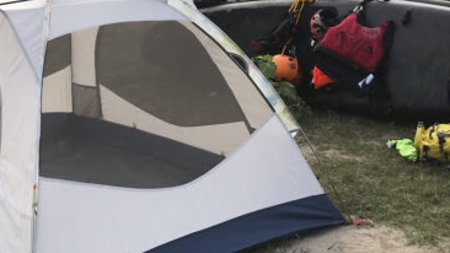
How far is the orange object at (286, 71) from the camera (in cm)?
600.4
